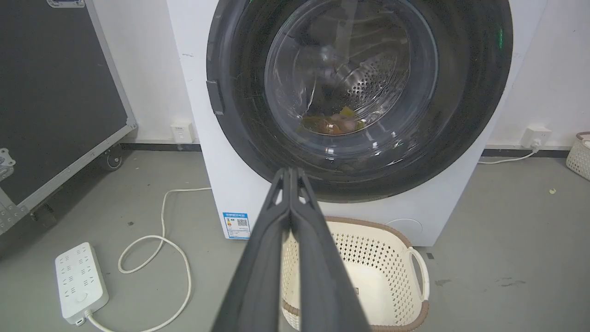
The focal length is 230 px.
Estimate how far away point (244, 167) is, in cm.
52.5
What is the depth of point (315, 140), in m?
0.507
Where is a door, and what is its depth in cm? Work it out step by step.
Position in the image: (240, 119)
Edge pixels: (210, 101), (498, 101)
Size in the image = 498 - 210 = 288 px
True size: about 48.8 cm
Distance from the camera = focal length * true size / size in the image = 230 * 48.8 / 288 = 39.0 cm
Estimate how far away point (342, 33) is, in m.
0.391
